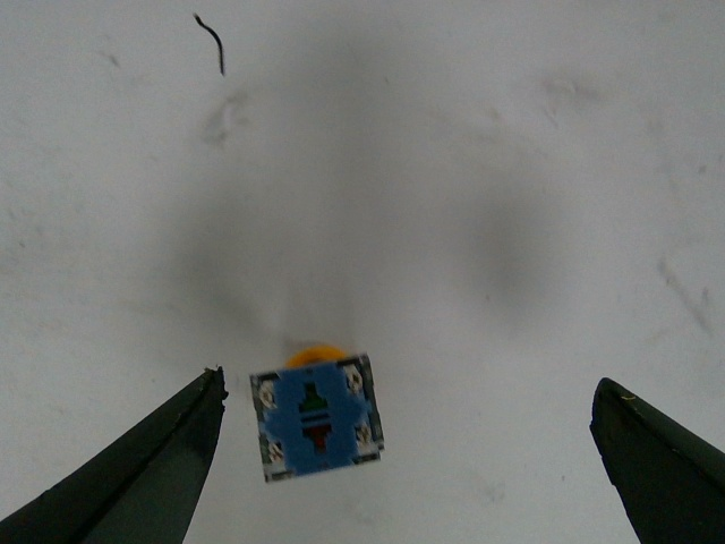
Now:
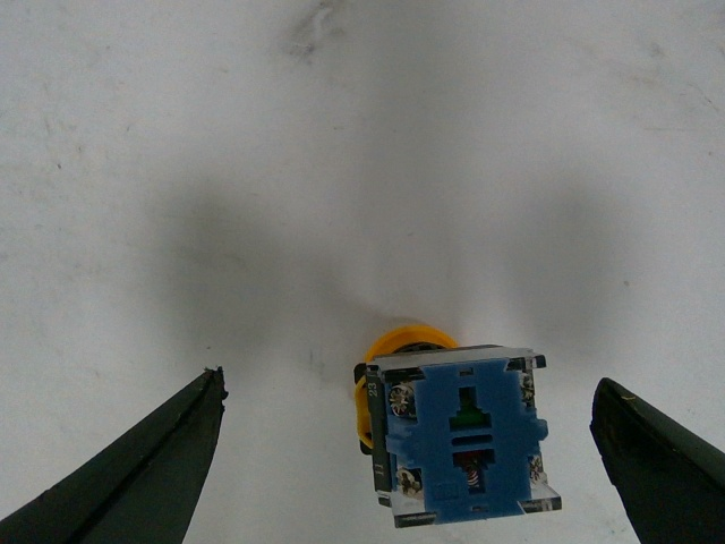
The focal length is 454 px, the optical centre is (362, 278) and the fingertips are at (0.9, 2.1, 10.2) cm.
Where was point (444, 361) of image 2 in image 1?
[297, 366]
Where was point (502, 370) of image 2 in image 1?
[333, 368]
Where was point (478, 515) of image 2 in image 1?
[322, 469]
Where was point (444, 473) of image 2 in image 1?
[297, 442]
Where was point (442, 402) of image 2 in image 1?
[292, 394]
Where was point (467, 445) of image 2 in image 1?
[312, 422]
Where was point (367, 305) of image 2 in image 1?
[280, 334]
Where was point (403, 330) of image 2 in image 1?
[309, 350]
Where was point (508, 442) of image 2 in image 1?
[340, 417]
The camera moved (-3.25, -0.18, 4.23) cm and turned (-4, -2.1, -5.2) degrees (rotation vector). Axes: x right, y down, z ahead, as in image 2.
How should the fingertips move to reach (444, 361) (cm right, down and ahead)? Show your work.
In image 1: (297, 366)
Lens distortion: small
With the camera's turn undone = (297, 366) rotated by (4, 2.1, 5.2) degrees = (308, 328)
Parallax in x = 308 - 444 = -136 px
Pixels from centre = 308 - 362 = -54 px
Depth = (focal length * move right - pixels from centre * move ahead) / parallax = (454 * (-3.25) - (-54) * 4.23) / (-136) = (-1475.5 - (-228.42)) / (-136) = -1247.08 / (-136) = 9.2 cm
Right of the camera = (x - centre x) * depth / focal length = (444 - 362) * 9.2 / 454 = 1.7 cm
Down from the camera = (y - centre y) * depth / focal length = (361 - 278) * 9.2 / 454 = 1.7 cm
Offset = (right, down, depth) - fingertips = (1.7, 1.7, 9.2) - (0.9, 2.1, 10.2) = (0.8, -0.4, -1.0) cm
Is that point where the fingertips would close? yes
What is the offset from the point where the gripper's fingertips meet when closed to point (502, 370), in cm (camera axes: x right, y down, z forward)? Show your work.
In image 1: (333, 368)
Lens distortion: small
With the camera's turn undone = (333, 368) rotated by (4, 2.1, 5.2) degrees = (343, 333)
Parallax in x = 343 - 502 = -159 px
Pixels from centre = 343 - 362 = -19 px
Depth = (focal length * move right - pixels from centre * move ahead) / parallax = (454 * (-3.25) - (-19) * 4.23) / (-159) = (-1475.5 - (-80.37)) / (-159) = -1395.13 / (-159) = 8.8 cm
Right of the camera = (x - centre x) * depth / focal length = (502 - 362) * 8.8 / 454 = 2.7 cm
Down from the camera = (y - centre y) * depth / focal length = (370 - 278) * 8.8 / 454 = 1.8 cm
Offset = (right, down, depth) - fingertips = (2.7, 1.8, 8.8) - (0.9, 2.1, 10.2) = (1.8, -0.3, -1.4) cm
Is that point where the fingertips would close? maybe
